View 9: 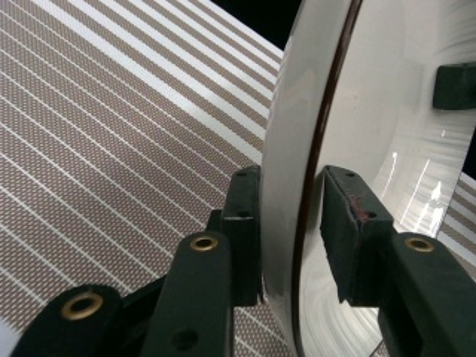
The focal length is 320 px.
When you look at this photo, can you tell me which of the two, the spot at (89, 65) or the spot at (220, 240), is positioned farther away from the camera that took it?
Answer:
spot at (89, 65)
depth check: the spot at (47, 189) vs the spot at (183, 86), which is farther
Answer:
spot at (183, 86)
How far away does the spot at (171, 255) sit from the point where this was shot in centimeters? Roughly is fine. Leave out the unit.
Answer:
17
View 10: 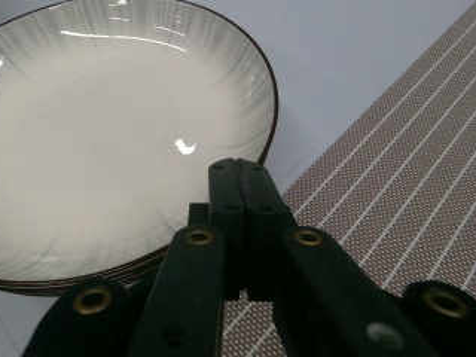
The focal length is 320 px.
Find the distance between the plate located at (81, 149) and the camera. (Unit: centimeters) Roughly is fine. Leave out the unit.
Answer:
18
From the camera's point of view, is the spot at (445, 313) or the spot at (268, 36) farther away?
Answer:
spot at (268, 36)
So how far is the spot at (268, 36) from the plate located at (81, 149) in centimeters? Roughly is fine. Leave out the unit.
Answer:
17
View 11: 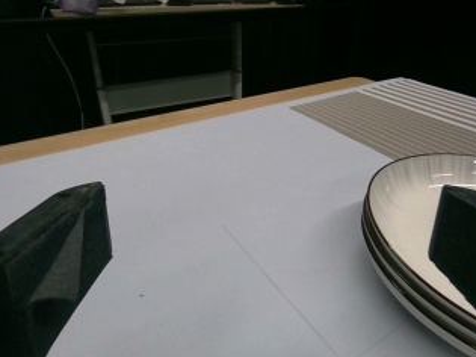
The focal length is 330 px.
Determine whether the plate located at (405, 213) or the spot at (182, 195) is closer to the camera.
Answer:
plate located at (405, 213)
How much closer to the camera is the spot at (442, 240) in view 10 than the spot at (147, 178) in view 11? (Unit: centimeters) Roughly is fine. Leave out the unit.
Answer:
17
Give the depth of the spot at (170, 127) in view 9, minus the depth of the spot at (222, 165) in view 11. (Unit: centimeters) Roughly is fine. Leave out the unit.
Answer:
-13
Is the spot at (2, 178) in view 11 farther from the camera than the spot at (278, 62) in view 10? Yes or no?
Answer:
Yes
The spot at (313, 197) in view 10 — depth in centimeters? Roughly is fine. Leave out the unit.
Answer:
18
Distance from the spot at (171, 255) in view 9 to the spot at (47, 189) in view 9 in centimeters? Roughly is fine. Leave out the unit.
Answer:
7
